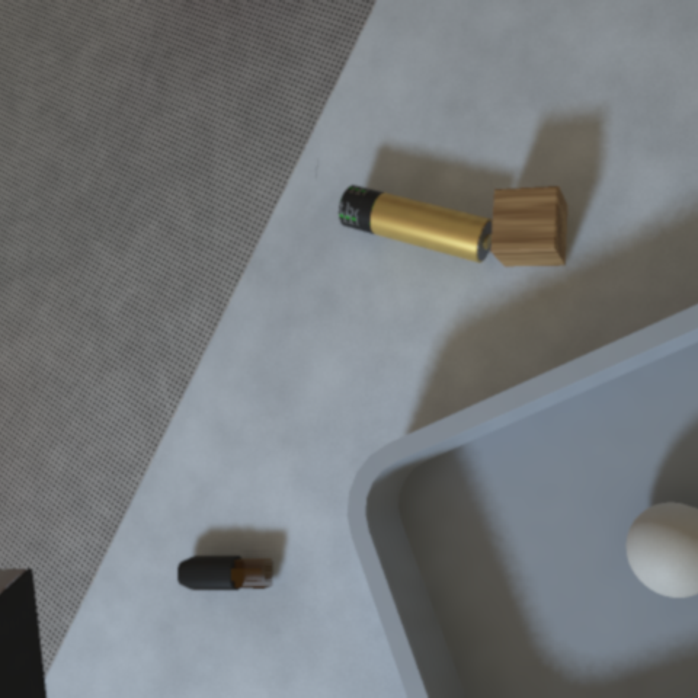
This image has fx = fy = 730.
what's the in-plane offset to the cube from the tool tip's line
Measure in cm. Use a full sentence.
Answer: Centering the claw on the cube means moving it 5.2 centimeters to the right and 5.6 centimeters up.
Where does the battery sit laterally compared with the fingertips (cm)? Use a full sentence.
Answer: Relative to the jaws, the side-to-side position of the battery is 1.0 centimeters to the right.
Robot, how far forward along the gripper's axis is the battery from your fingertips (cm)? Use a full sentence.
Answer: Depth-wise, along the approach, the battery lies in front of the fingers by 20.9 centimeters.
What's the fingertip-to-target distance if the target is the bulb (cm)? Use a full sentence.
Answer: Measured from the fingertips, the bulb is 16.4 centimeters away.
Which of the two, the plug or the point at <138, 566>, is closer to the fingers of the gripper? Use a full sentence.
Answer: Of the plug and the point at <138, 566>, the fingers are closer to the plug.
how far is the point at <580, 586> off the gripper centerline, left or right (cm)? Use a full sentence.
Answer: Seen from the wrist camera, the point at <580, 586> is offset from the fingertips by 7.0 centimeters to the right.
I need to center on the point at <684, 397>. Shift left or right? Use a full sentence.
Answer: To line up with the point at <684, 397>, the gripper must shift right.
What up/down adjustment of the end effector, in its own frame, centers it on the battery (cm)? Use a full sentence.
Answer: In end-effector coordinates, the vertical delta from the gripper's pointing axis to the battery is 5.8 centimeters up.
